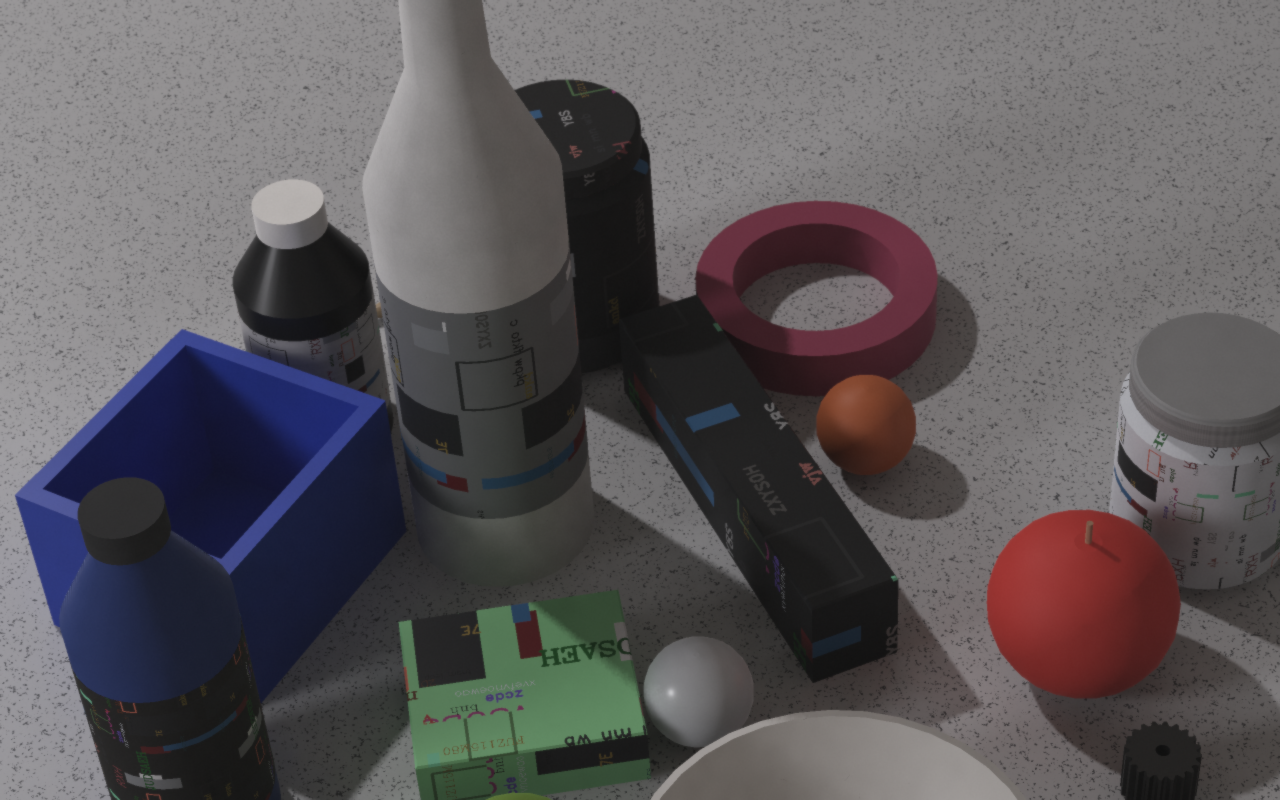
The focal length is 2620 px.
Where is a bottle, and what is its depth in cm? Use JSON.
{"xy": [309, 293], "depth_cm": 108.7}
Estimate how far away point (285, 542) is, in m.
1.028
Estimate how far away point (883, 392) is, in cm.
110.4
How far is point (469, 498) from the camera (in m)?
1.056
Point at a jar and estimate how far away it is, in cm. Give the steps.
Position in the image: (1203, 447)
Edges: (1194, 314), (1194, 588)
Size in pixels = 588 - 314 = 274 px
Real size ≈ 11.1 cm
Distance from the camera = focal length × real size / size in pixels = 2620 × 11.1 / 274 = 106.1 cm
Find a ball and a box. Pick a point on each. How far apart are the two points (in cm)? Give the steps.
Ball: pixel (698, 691), depth ≈ 99.2 cm
Box: pixel (524, 699), depth ≈ 100.7 cm
Offset across the image ≈ 6.7 cm
Depth offset = 100.7 - 99.2 = 1.5 cm
Total distance = √(offset across the image² + depth offset²) = √(6.7² + 1.5²) = 6.9 cm
